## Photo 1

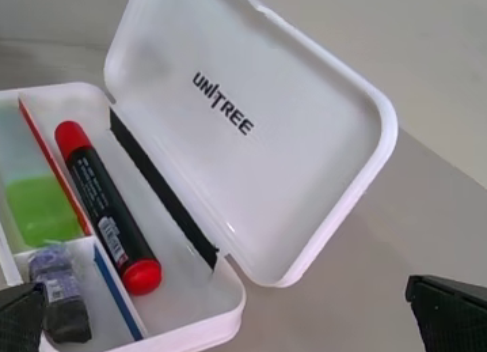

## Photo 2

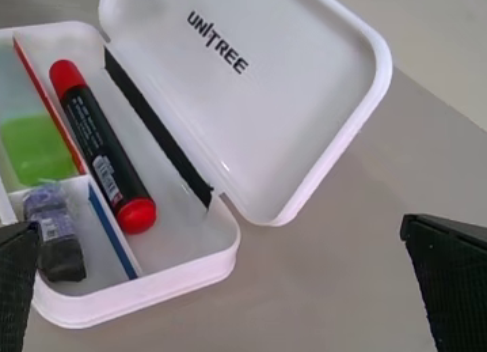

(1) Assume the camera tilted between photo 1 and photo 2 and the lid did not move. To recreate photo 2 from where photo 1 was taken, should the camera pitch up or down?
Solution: down
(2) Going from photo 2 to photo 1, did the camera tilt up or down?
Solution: up
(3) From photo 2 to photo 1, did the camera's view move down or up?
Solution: up
